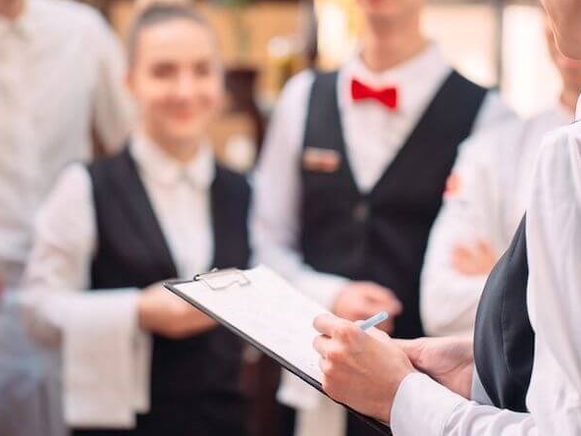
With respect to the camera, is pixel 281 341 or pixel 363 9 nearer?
pixel 281 341

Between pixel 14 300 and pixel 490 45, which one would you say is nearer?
pixel 14 300

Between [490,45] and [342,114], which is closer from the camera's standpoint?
[342,114]

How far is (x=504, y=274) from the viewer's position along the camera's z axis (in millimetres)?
1036

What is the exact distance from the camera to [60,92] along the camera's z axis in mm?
2332

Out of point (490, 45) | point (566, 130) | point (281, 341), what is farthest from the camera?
point (490, 45)

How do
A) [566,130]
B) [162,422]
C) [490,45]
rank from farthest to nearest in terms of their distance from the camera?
[490,45] → [162,422] → [566,130]

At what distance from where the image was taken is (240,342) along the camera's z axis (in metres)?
2.31

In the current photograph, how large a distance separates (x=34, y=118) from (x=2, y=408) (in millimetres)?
668

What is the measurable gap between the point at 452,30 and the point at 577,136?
3266 millimetres

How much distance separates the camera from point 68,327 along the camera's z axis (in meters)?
2.14

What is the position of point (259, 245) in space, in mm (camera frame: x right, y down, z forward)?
(-72, 65, 2317)

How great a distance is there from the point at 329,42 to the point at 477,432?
11.0 feet

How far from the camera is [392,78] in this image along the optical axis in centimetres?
224

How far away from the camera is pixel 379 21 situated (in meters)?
2.17

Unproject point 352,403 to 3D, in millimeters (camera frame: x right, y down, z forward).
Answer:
(70, 207, 1112)

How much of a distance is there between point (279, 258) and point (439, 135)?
461 millimetres

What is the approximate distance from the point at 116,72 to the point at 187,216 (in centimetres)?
46

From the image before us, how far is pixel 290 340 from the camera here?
1.18 m

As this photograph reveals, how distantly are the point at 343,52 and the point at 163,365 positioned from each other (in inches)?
91.1

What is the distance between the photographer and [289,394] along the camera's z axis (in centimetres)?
222

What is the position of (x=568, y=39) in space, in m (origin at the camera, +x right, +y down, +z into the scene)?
(0.30, -0.19, 1.05)

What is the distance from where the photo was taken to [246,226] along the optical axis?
91.9 inches
